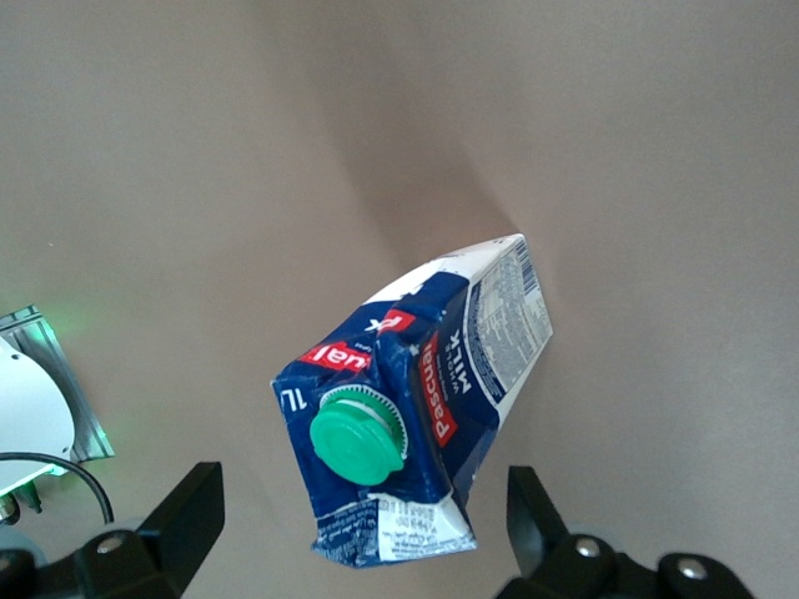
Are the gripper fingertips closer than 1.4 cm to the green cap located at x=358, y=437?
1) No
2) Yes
1)
